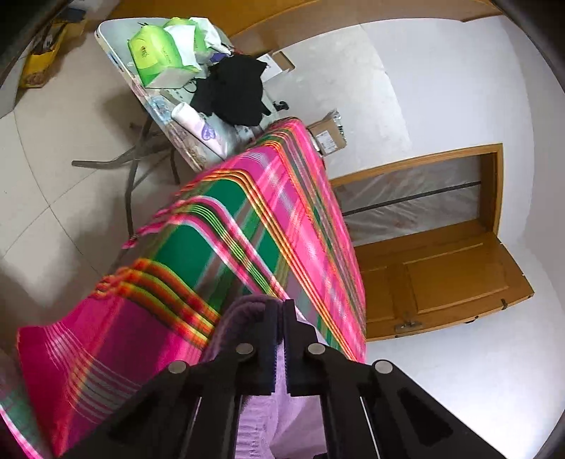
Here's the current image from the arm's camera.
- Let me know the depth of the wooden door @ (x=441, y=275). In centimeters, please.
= 126
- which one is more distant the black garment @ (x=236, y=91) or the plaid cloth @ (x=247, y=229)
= black garment
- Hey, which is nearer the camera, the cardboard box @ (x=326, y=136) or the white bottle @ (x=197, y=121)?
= white bottle
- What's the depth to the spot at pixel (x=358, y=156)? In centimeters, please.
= 126
